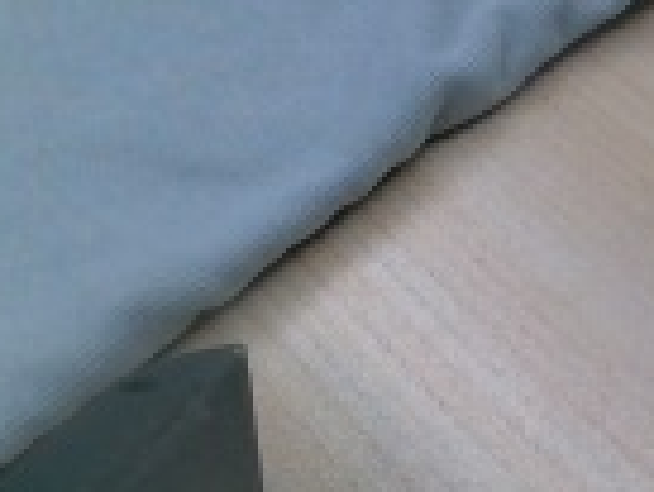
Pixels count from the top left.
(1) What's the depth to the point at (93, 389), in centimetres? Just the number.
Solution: 11.9
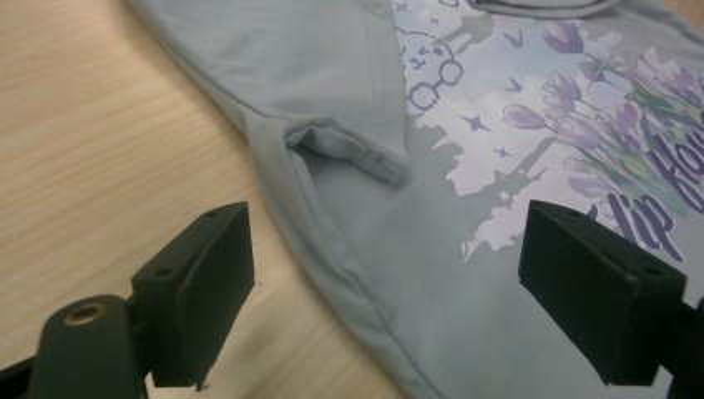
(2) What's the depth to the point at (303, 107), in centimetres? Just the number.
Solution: 17.1
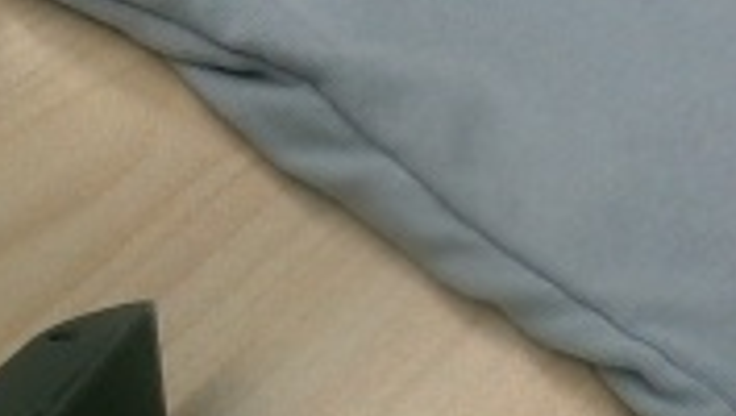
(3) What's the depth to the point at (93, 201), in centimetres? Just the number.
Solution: 12.5
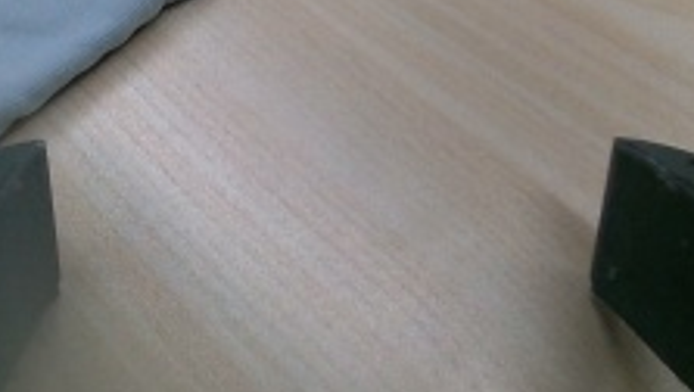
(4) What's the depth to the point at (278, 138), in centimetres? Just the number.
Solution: 11.3
